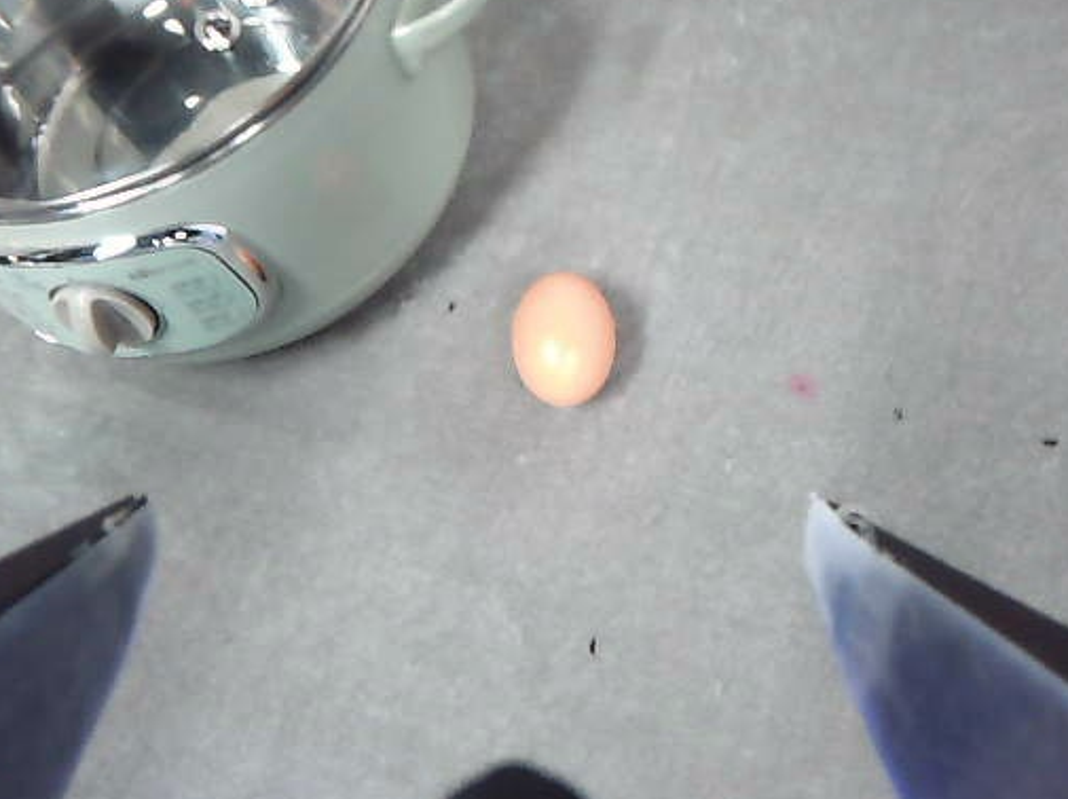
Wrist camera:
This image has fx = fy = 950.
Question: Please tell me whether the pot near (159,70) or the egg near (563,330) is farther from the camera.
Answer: The pot is further away.

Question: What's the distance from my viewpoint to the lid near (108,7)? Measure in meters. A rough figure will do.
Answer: Its depth is about 0.45m.

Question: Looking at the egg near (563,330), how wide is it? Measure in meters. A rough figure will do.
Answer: It's about 0.04m across.

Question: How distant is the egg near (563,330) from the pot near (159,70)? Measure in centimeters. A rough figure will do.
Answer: Roughly 25cm.

